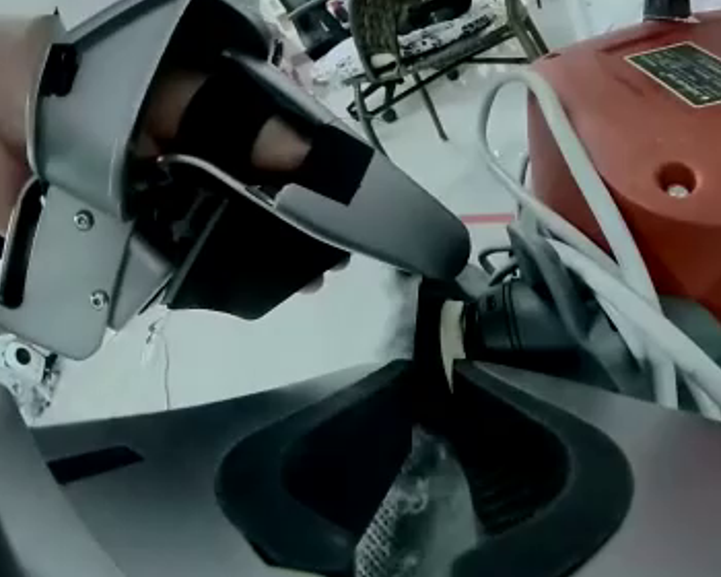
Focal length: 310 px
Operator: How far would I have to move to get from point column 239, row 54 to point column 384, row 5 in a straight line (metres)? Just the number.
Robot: 0.43
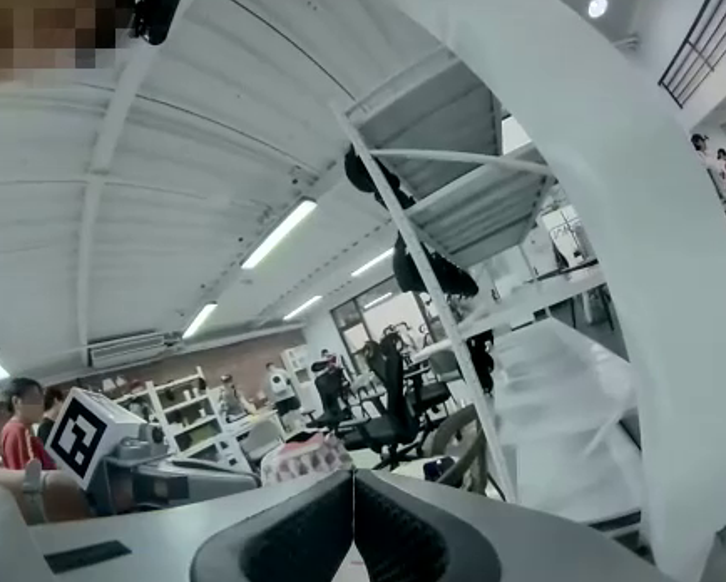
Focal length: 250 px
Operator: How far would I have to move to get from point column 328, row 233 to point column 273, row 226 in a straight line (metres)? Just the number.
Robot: 1.33
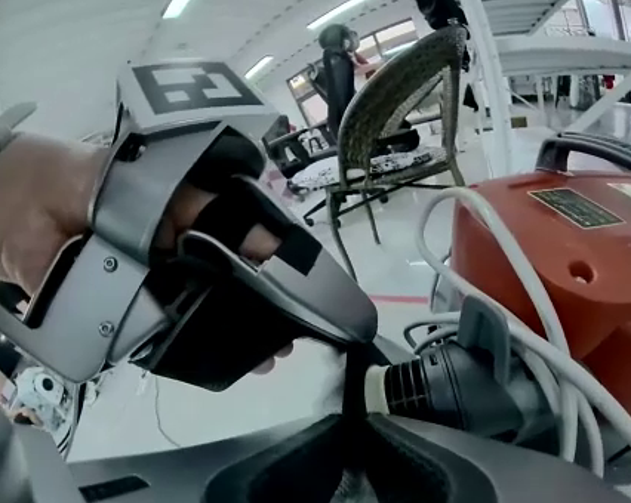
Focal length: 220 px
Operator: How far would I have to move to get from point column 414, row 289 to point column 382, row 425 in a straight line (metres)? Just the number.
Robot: 0.67
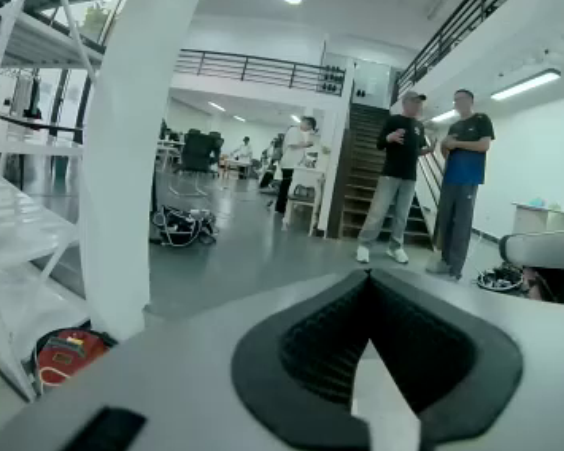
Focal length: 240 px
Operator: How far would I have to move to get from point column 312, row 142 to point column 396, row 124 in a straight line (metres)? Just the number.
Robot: 1.53
